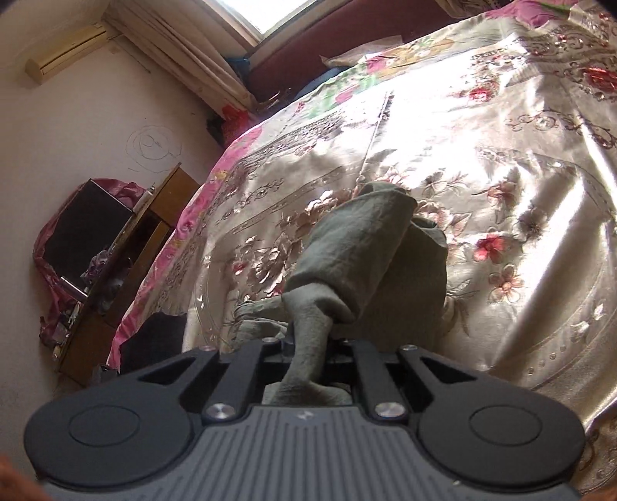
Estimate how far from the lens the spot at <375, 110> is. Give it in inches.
22.0

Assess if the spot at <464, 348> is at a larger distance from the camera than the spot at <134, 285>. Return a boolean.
false

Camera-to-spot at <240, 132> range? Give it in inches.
81.0

